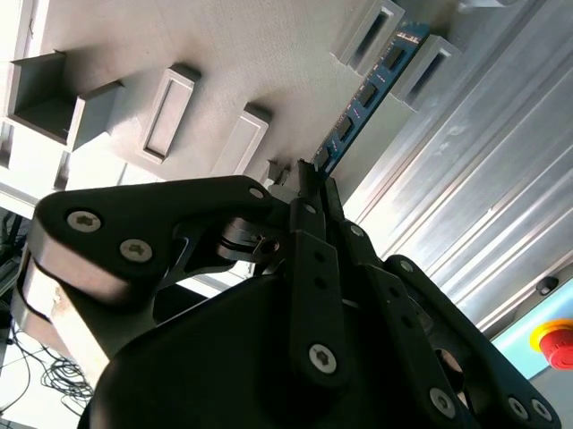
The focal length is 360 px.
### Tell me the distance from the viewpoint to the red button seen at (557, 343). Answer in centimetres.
25.1 cm

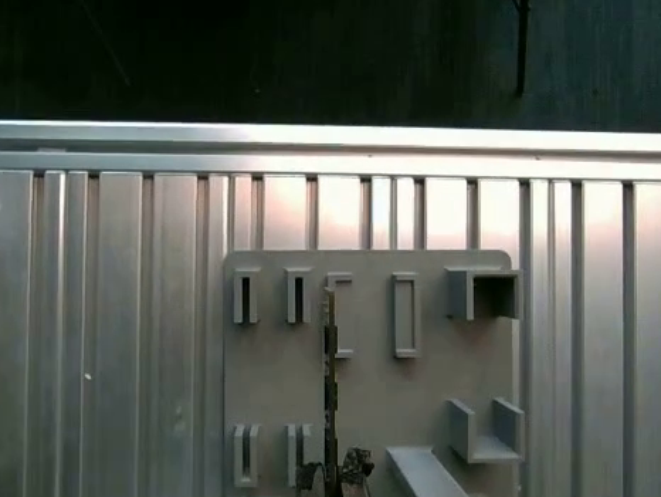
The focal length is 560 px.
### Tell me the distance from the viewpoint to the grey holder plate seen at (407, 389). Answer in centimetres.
40.6 cm

